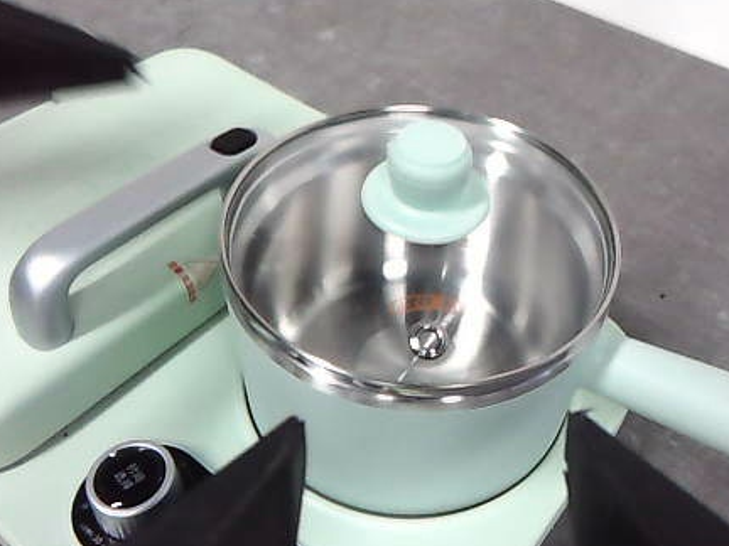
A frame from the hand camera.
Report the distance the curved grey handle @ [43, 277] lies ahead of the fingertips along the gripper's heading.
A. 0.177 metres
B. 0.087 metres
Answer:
A
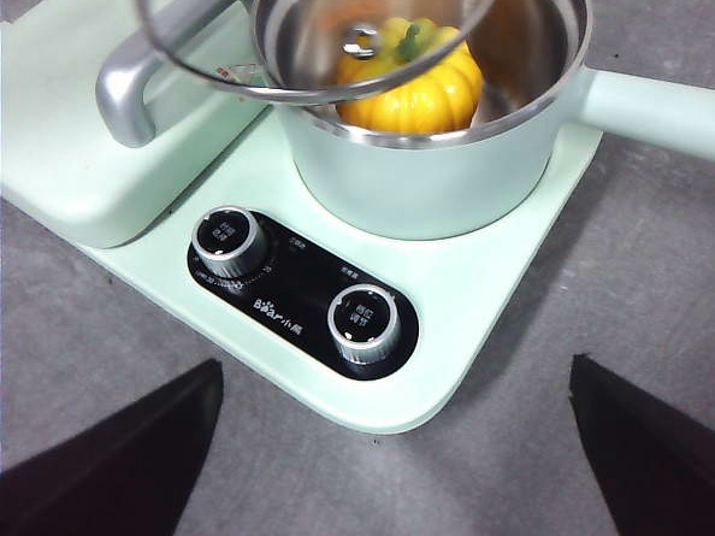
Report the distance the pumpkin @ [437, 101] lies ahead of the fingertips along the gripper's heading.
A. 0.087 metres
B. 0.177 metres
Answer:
B
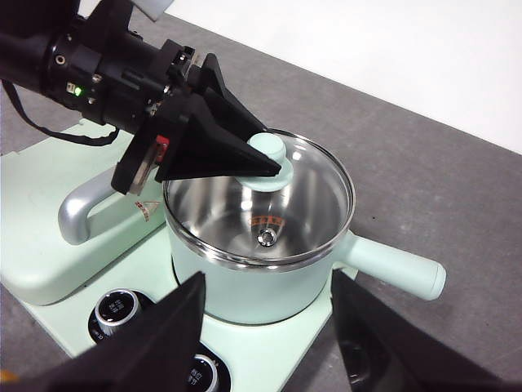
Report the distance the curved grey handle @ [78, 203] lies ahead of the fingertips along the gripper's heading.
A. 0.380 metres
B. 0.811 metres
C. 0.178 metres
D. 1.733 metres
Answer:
C
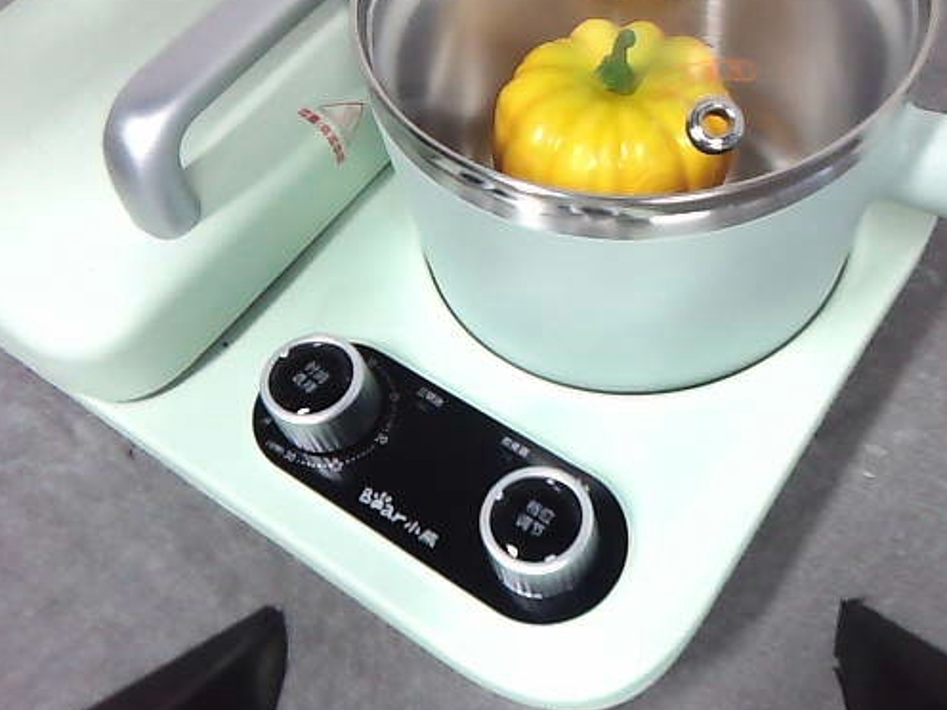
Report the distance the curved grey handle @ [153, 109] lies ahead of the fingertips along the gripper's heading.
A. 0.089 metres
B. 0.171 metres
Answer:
B
